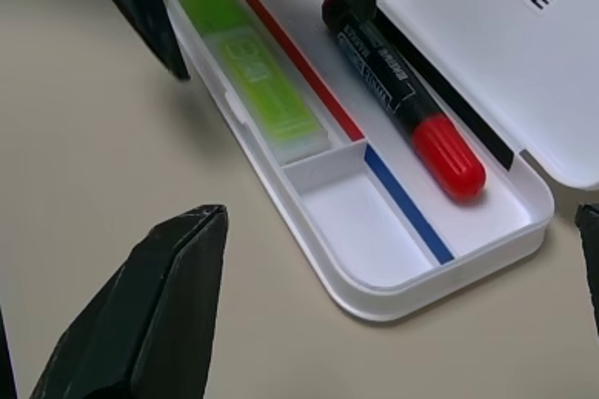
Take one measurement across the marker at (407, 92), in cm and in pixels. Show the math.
Physical span ~ 1.7 cm
Opposite edges: (385, 109), (420, 83)
Span in the image = sqrt((420 - 385)**2 + (109 - 83)**2) = 44 px
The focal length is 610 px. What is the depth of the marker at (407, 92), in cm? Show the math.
Depth = focal length * physical span / span in the image = 610 * 1.7 / 44 = 23.6 cm
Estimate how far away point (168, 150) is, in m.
0.228
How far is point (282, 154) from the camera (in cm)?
22.3
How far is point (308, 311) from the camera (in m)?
0.189
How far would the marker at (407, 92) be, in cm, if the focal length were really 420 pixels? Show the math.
Depth = focal length * physical span / span in the image = 420 * 1.7 / 44 = 16.2 cm
